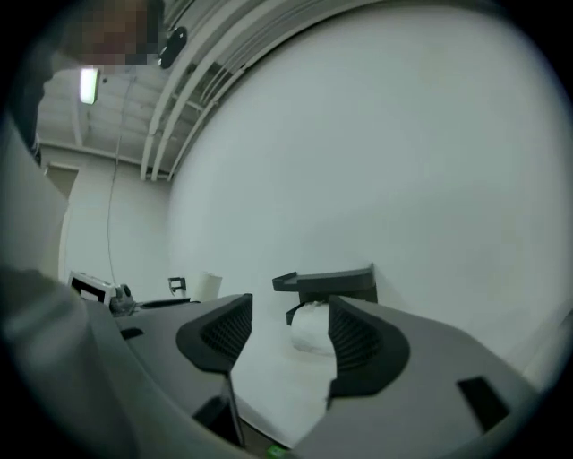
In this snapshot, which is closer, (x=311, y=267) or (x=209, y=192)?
(x=311, y=267)

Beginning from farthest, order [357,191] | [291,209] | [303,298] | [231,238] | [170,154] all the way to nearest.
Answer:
[170,154] > [231,238] > [291,209] > [303,298] > [357,191]

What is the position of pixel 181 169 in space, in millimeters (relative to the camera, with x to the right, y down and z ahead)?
(-1314, -719, 1341)

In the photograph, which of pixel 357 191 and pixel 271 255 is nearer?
pixel 357 191

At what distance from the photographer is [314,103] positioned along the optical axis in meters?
0.313

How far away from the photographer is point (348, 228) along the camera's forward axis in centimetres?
24.5

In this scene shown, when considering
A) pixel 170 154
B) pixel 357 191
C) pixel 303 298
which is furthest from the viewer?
pixel 170 154

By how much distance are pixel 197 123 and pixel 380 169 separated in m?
1.606

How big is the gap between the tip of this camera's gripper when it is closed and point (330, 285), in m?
0.094

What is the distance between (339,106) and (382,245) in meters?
0.353

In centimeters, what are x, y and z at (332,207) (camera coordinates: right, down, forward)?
(9.2, -4.2, 26.7)

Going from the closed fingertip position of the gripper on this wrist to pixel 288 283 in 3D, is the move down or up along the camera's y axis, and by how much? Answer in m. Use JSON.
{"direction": "down", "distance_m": 0.035}

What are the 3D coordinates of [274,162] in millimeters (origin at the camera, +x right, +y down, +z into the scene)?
(-40, -195, 380)

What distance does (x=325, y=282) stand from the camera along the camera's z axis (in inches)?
6.83

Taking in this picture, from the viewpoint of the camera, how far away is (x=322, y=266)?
0.877 feet

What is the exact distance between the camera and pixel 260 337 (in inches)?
13.61

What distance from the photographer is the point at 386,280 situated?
0.640 ft

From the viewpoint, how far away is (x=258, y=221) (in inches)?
15.46

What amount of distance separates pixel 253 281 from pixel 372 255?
0.324 meters

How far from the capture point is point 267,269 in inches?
13.98

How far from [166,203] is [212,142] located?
1.595 meters

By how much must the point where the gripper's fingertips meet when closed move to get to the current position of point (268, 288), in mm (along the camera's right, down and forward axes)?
(-46, 110, 240)

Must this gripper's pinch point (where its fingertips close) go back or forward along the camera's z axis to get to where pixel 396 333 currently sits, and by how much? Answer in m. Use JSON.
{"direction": "back", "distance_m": 0.067}

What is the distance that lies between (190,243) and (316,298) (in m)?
0.871

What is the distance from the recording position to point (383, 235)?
206 mm

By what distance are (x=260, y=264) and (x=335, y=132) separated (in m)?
0.392

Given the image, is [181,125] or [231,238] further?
[181,125]
